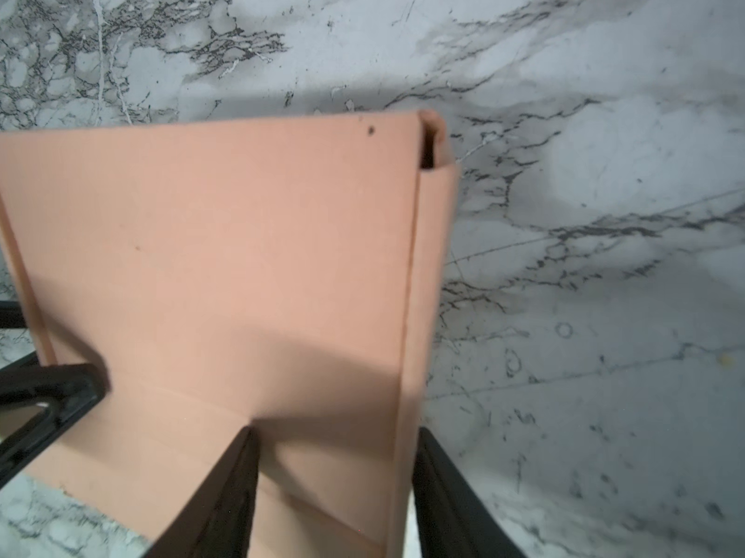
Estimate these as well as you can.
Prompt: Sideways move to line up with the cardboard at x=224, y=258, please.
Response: Left: 30 millimeters.

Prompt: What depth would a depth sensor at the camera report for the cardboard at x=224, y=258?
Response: Roughly 81 millimeters.

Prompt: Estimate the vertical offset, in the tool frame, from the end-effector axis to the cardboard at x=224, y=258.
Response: Up: 54 millimeters.

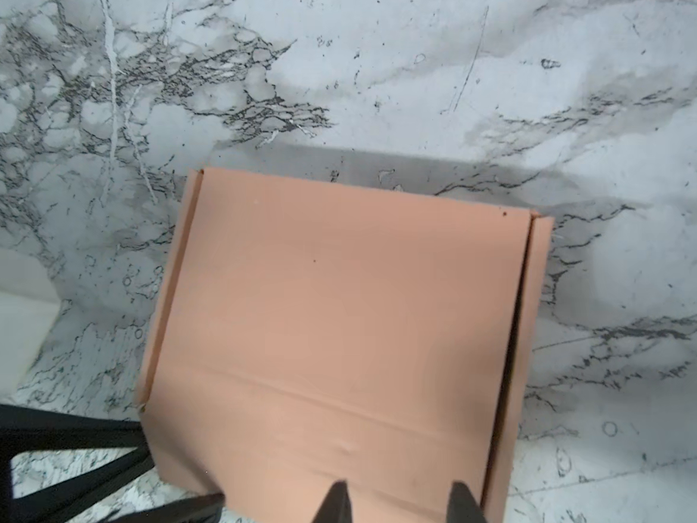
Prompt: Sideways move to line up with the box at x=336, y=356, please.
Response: Left: 27 millimeters.

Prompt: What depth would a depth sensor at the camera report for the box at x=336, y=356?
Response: Roughly 154 millimeters.

